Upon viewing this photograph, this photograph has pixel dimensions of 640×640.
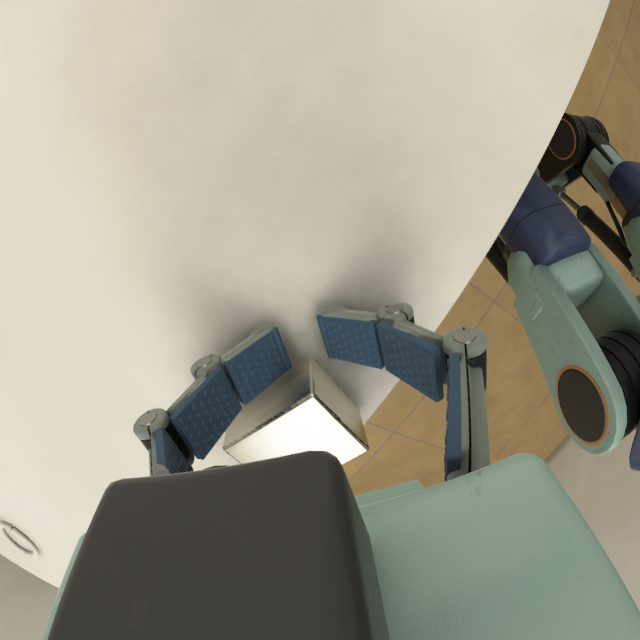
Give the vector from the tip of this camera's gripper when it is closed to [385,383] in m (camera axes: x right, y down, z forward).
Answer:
(0.047, 0.028, 0.016)

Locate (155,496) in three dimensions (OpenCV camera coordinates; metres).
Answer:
(-0.018, 0.019, 0.030)

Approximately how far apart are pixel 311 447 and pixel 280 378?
0.041 metres

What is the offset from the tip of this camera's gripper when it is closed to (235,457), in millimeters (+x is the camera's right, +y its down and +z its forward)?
(-35, 62, -14)

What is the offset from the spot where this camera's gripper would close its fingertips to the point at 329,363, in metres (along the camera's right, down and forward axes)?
(0.014, 0.015, 0.008)

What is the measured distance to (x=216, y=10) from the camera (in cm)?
10.1

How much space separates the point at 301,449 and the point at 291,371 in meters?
0.042

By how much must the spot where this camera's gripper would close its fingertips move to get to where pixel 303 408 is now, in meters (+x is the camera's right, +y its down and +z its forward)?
(0.002, 0.031, -0.024)

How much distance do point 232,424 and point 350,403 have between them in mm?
67

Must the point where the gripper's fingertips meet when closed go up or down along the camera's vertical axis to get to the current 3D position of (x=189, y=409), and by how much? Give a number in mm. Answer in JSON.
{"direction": "down", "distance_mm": 26}

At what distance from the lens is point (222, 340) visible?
169 millimetres

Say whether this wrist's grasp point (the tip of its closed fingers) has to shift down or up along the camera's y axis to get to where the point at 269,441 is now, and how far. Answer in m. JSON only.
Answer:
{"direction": "down", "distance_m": 0.051}

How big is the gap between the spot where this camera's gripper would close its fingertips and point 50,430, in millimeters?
218

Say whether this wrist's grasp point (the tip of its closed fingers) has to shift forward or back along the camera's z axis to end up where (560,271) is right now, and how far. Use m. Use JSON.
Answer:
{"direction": "forward", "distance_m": 0.102}

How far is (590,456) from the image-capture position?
3.873 ft

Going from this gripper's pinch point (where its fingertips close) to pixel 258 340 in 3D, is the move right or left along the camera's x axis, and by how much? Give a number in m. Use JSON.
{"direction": "left", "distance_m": 0.020}

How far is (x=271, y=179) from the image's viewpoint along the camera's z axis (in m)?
0.139

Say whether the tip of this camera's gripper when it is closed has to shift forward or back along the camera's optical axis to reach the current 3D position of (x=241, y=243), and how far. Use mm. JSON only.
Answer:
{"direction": "back", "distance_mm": 22}

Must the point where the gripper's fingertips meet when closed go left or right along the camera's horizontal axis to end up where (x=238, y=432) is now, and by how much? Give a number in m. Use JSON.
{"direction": "left", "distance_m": 0.032}

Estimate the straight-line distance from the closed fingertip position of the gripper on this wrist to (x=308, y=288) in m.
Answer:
0.027
